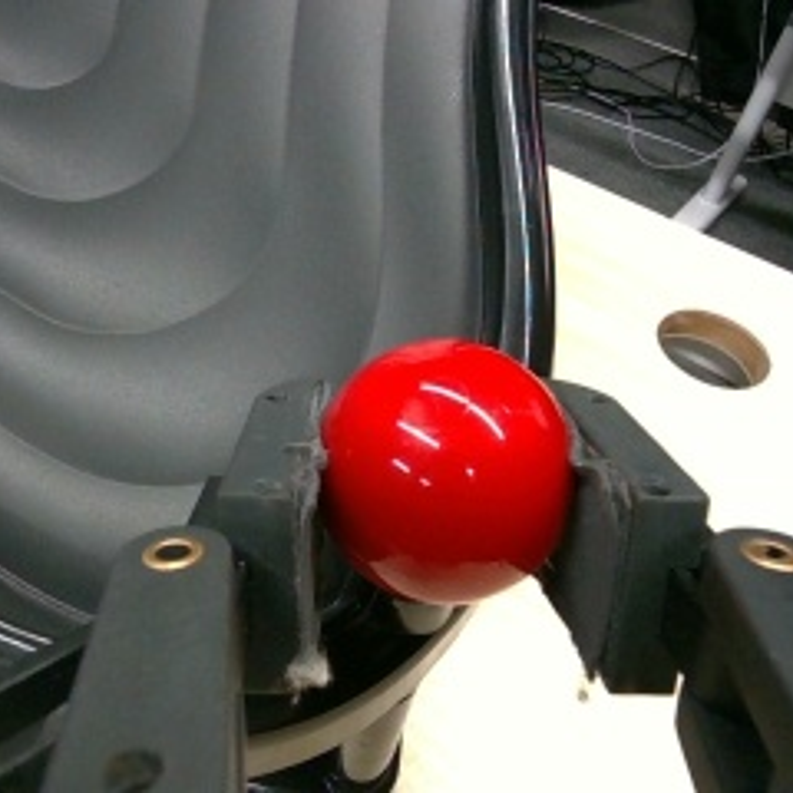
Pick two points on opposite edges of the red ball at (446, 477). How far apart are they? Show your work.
True size ~ 3.3 cm
Edges: (441, 341), (452, 601)
Size in pixels = sqrt((452 - 441)**2 + (601 - 341)**2) = 260 px
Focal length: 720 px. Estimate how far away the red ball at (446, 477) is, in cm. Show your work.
Distance from the camera = focal length * true size / size in pixels = 720 * 3.3 / 260 = 9.1 cm
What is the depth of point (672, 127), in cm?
179.6
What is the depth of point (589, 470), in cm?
8.5
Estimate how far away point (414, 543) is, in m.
0.084
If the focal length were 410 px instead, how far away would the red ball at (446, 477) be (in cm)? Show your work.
Distance from the camera = focal length * true size / size in pixels = 410 * 3.3 / 260 = 5.2 cm
